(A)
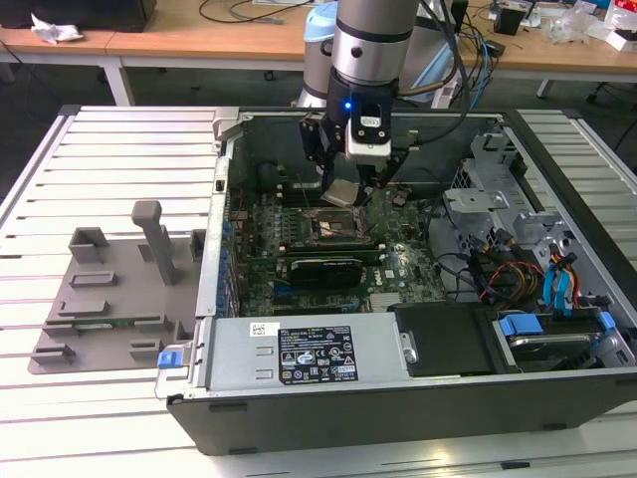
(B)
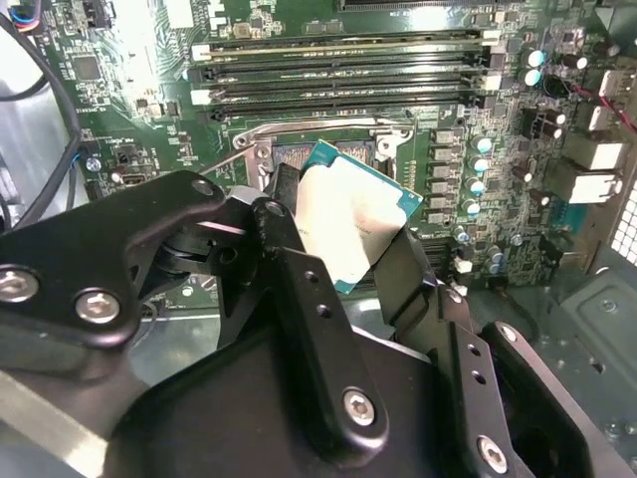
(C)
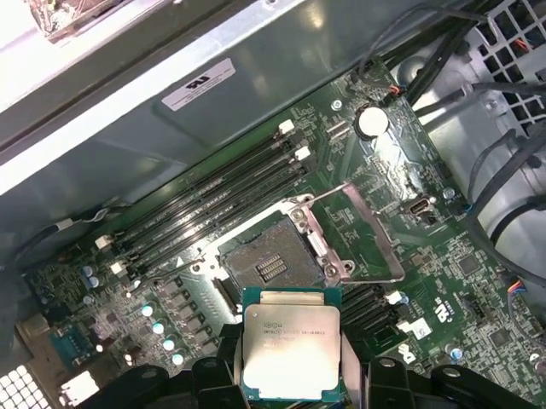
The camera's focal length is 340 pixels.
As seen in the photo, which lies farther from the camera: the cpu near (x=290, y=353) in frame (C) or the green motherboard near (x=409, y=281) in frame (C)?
green motherboard
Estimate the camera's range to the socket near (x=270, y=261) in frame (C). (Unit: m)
0.244
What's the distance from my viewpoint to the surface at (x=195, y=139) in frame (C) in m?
0.196
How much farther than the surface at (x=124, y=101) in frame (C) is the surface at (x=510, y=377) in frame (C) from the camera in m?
0.152
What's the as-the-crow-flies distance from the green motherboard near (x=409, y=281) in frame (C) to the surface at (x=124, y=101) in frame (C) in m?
0.224
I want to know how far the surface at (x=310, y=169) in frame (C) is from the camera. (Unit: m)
0.244
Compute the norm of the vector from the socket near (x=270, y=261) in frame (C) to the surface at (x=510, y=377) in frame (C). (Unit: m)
0.198
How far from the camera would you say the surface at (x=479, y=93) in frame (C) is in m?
0.252
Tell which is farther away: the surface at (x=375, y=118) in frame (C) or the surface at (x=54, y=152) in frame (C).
surface at (x=375, y=118) in frame (C)
